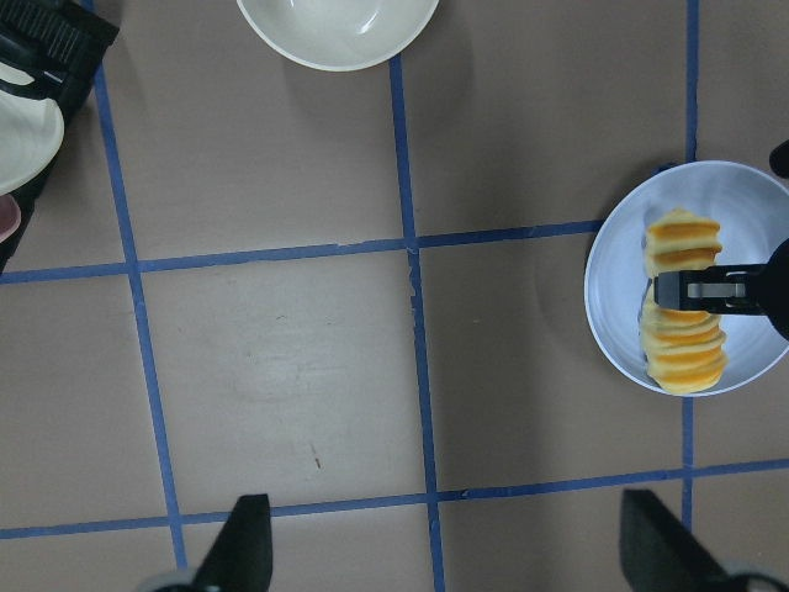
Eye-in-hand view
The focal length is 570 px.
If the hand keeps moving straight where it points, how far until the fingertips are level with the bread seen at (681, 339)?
~29 cm

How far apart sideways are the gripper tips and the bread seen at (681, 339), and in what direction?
right 21 cm

